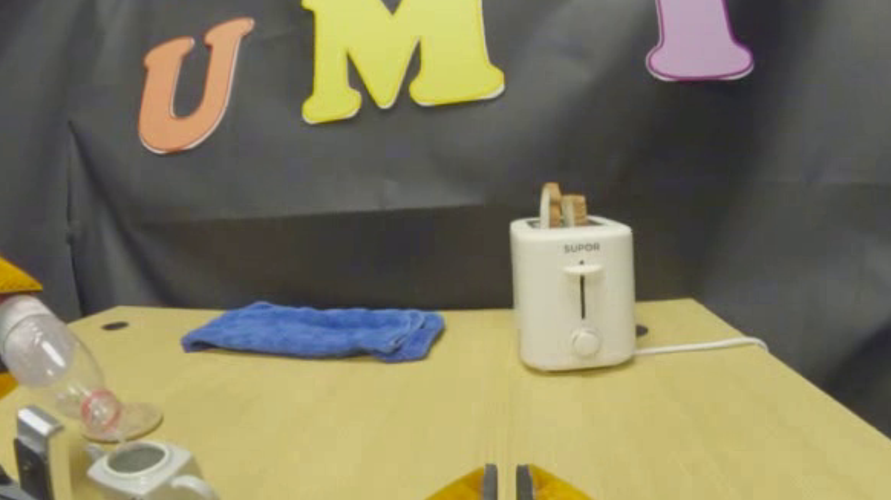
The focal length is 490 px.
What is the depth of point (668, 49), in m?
0.618
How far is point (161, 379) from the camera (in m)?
0.468
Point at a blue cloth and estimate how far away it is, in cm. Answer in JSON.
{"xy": [267, 329], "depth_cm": 62.5}
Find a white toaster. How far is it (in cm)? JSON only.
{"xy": [573, 260], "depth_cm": 49.0}
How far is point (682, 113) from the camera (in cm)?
64.8
